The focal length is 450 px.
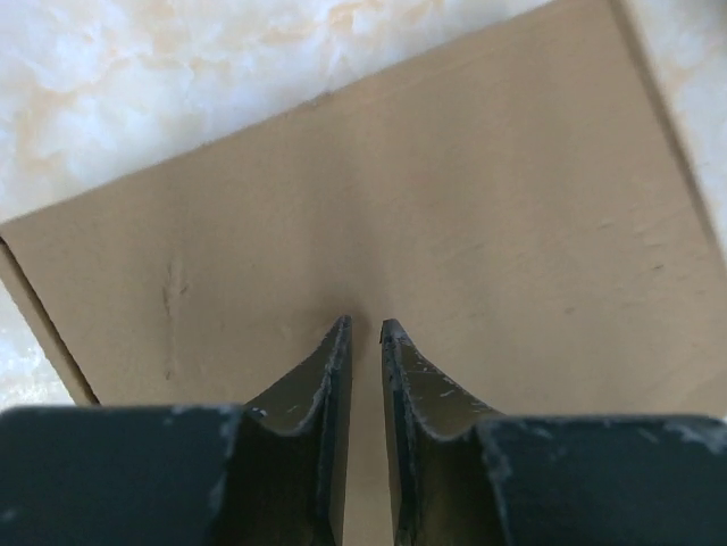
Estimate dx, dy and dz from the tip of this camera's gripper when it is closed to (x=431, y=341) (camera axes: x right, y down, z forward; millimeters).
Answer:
(24, 9, 33)

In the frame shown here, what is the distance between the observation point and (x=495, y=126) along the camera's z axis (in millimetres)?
188

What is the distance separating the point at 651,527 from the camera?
0.03 meters

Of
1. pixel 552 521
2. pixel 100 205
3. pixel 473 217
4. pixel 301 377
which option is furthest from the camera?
pixel 473 217

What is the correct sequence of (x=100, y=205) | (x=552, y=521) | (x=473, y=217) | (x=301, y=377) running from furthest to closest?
(x=473, y=217) > (x=100, y=205) > (x=301, y=377) > (x=552, y=521)

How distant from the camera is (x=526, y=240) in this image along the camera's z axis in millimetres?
190

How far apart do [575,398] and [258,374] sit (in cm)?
13.6

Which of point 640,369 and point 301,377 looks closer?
point 301,377

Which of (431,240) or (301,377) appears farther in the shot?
(431,240)

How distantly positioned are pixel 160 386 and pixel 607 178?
0.670 ft

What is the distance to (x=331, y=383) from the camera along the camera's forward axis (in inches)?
3.63

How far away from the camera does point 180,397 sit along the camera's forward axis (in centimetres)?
16.5

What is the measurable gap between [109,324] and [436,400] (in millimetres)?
132

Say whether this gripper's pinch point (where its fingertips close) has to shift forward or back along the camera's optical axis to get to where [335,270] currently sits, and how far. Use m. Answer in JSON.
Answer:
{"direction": "forward", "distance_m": 0.027}

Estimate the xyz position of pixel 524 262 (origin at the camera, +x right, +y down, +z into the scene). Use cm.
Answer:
(6.6, -0.5, 18.9)

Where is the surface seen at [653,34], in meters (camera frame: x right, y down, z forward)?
(0.174, -0.146, 0.269)

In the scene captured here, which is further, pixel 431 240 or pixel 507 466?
pixel 431 240

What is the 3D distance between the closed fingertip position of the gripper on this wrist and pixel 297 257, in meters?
0.04

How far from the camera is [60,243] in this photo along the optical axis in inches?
6.15

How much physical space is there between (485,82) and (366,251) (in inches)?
3.49

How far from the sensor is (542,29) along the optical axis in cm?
19.1

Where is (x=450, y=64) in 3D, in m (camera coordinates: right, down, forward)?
(0.034, -0.087, 0.184)

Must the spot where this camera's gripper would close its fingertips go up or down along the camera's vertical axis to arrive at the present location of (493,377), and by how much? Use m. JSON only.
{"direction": "down", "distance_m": 0.024}

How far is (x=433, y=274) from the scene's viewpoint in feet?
0.60

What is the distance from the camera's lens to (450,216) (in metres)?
0.18

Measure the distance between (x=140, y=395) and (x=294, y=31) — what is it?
0.18 metres

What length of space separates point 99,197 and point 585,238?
0.644 ft
